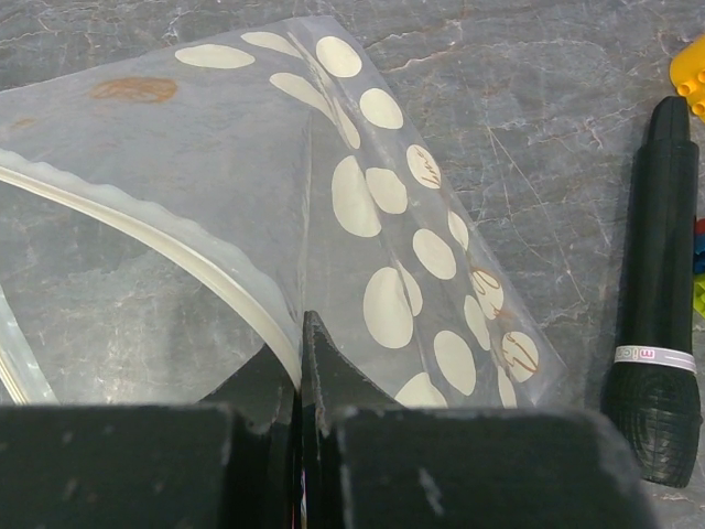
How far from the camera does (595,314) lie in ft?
1.03

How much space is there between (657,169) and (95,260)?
34.9cm

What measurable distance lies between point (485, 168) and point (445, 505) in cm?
31.0

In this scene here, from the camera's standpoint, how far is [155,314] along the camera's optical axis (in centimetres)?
27.6

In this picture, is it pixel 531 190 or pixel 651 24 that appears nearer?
pixel 531 190

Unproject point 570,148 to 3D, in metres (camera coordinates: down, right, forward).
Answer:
(-0.077, 0.143, 0.331)

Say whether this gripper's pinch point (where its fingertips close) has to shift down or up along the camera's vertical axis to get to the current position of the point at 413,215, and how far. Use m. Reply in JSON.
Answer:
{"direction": "up", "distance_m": 0.047}

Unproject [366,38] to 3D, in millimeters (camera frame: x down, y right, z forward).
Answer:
(-154, 9, 325)

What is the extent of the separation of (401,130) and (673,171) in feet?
0.54

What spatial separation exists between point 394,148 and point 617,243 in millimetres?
156

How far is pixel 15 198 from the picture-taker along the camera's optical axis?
0.906ft

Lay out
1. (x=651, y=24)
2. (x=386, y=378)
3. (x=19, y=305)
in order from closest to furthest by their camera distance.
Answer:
1. (x=386, y=378)
2. (x=19, y=305)
3. (x=651, y=24)

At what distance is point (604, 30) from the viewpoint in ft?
1.15

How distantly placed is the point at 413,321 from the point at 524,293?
0.301 ft

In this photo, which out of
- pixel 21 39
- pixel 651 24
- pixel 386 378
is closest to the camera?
pixel 386 378

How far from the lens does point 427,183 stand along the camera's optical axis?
1.002ft

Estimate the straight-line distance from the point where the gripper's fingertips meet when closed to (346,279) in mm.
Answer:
109

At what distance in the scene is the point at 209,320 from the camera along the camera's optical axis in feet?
0.92

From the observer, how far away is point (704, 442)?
30.8cm

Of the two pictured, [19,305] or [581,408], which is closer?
[19,305]

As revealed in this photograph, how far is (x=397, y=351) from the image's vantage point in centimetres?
24.5

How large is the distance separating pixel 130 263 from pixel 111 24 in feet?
0.54

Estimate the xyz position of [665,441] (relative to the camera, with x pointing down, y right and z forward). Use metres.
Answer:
(0.092, 0.162, 0.263)

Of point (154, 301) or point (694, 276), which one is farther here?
point (694, 276)

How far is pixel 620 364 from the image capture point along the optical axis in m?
0.29

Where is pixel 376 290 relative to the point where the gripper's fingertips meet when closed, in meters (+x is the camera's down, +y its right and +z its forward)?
(-0.004, 0.029, 0.107)

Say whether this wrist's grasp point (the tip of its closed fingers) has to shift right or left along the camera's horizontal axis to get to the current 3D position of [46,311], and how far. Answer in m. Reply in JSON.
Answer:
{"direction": "left", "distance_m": 0.167}
